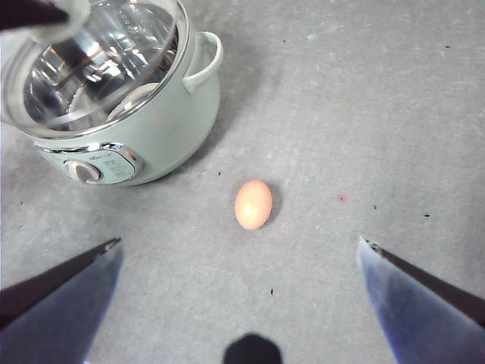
**If you number the objects in this photo along a horizontal line so that the pot handle at (192,81) gets a smaller number than the lid at (73,75), do you start counting from the right or left?**
right

**Which side, right or left, should the arm veer to avoid clipping the lid at (73,75)?**
right

**Which direction, left or right in the image, do you nudge the egg at (253,204) to move it farther from the round knob at (83,172)?**
right

**Where would you grab the round knob at (83,172), its right or left side, to pull it out toward the nearest side edge of the image?**
left

